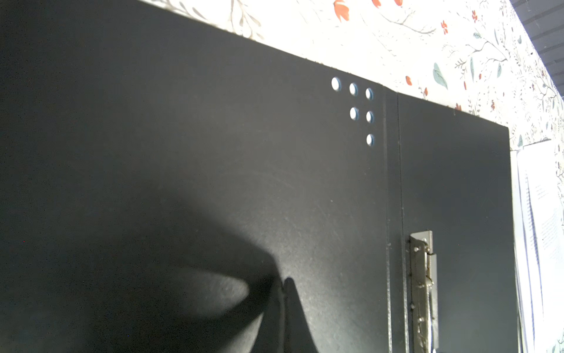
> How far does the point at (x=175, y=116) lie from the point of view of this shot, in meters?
0.081 meters.
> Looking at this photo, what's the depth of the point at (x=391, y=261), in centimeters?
14.2 centimeters from the camera.
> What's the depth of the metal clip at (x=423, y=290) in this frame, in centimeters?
Roughly 14.7 centimeters.
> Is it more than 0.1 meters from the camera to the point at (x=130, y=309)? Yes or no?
no
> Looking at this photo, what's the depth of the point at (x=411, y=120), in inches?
I'd estimate 6.4 inches.
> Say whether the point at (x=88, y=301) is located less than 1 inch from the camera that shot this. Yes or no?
no
